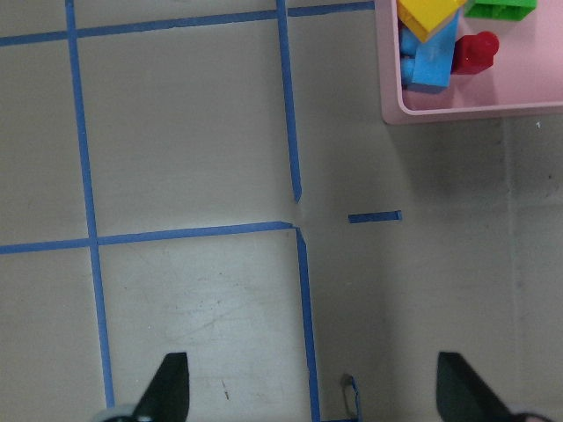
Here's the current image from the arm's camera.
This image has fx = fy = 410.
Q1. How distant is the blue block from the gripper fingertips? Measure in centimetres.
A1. 36.7 centimetres

